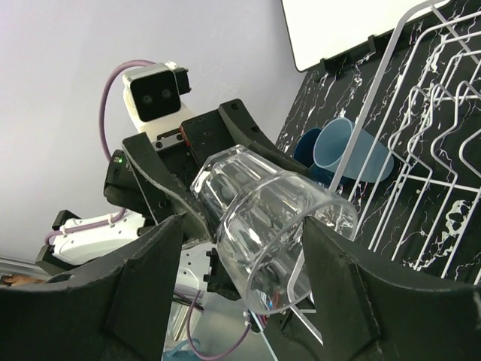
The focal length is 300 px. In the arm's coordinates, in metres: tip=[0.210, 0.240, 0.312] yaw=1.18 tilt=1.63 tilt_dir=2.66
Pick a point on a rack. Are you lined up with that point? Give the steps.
Rack: at (433, 173)
Going straight down, the gripper lands at: (254, 227)
Gap right in the image: about 0.010 m
Gap up in the image: about 0.191 m
Image right, in the arm's axes = (cos(yaw), sin(yaw)) = (cos(1.18), sin(1.18)) = (0.381, 0.925)
Image up, in the arm's axes = (-sin(yaw), cos(yaw)) = (-0.925, 0.381)
Move = gap right * image right + gap up * image up = 0.010 * (0.381, 0.925) + 0.191 * (-0.925, 0.381) = (-0.173, 0.082) m
Target = tip + move = (0.210, 0.240) + (-0.173, 0.082) = (0.037, 0.322) m
Length of the move = sqrt((-0.173)^2 + 0.082^2) = 0.191 m
Lined up (within 0.02 m)? 0.191 >= 0.02, so no
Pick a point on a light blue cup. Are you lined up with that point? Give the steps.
Light blue cup: at (331, 143)
Going straight down, the gripper lands at: (254, 227)
Gap right in the image: about -0.063 m (as if seen from straight overhead; perspective puts the point's pixel right of the landing spot)
Gap up in the image: about 0.283 m
Image right, in the arm's axes = (cos(yaw), sin(yaw)) = (cos(1.18), sin(1.18)) = (0.381, 0.925)
Image up, in the arm's axes = (-sin(yaw), cos(yaw)) = (-0.925, 0.381)
Move = gap right * image right + gap up * image up = -0.063 * (0.381, 0.925) + 0.283 * (-0.925, 0.381) = (-0.286, 0.050) m
Target = tip + move = (0.210, 0.240) + (-0.286, 0.050) = (-0.076, 0.290) m
Length of the move = sqrt((-0.286)^2 + 0.050^2) = 0.290 m
Lined up (within 0.02 m)? 0.290 >= 0.02, so no
